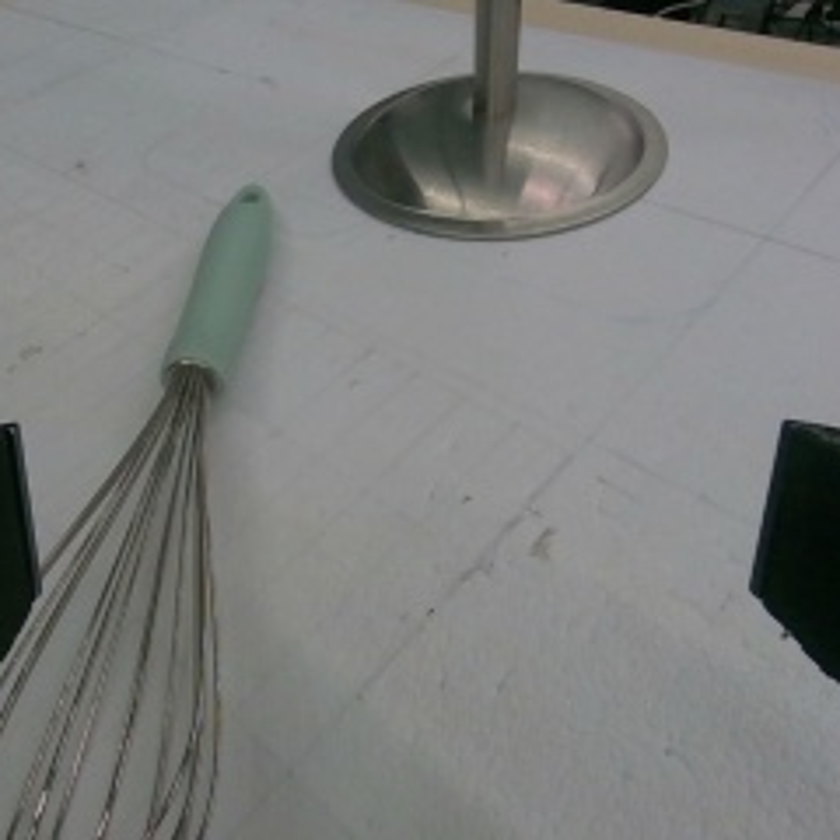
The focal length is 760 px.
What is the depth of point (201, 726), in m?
0.18
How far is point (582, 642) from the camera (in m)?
0.18
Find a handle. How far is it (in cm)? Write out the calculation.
Pixel: (236, 250)
Opposite edges: (197, 274), (257, 295)
Size in pixels = sqrt((257 - 197)^2 + (295 - 274)^2) = 64 px
True size ≈ 2.2 cm
Distance = focal length * true size / size in pixels = 760 * 2.2 / 64 = 26.1 cm
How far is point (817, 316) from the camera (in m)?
0.24
